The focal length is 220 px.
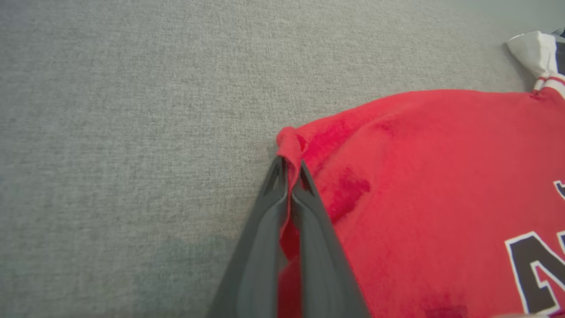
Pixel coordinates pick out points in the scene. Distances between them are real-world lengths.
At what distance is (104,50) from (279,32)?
101mm

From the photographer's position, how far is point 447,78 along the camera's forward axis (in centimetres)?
16.4

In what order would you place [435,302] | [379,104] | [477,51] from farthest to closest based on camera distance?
1. [477,51]
2. [379,104]
3. [435,302]

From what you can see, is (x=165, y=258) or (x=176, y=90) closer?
(x=165, y=258)

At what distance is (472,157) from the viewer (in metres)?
0.134

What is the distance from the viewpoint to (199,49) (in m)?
0.123

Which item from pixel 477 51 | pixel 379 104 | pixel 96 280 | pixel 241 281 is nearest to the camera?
pixel 241 281

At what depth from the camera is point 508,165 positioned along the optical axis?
0.138 m

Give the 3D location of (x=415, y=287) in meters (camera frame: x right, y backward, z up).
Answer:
(0.063, -0.098, -0.064)

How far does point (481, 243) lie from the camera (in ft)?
0.371

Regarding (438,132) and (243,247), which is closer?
(243,247)

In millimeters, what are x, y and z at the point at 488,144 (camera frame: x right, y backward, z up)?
(141, -142, 5)

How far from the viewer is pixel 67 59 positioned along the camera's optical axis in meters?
0.105

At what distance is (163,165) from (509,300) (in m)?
0.187

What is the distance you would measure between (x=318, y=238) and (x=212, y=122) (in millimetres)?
74

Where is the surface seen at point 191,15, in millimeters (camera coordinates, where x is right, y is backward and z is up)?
(-56, -133, 85)

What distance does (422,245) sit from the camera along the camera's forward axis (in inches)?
4.16

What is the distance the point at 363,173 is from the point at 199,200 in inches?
3.12

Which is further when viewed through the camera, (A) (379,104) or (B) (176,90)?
(A) (379,104)

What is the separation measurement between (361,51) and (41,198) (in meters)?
0.192

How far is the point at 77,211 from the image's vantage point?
0.269 ft

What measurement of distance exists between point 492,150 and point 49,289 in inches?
9.53

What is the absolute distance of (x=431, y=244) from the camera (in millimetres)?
107
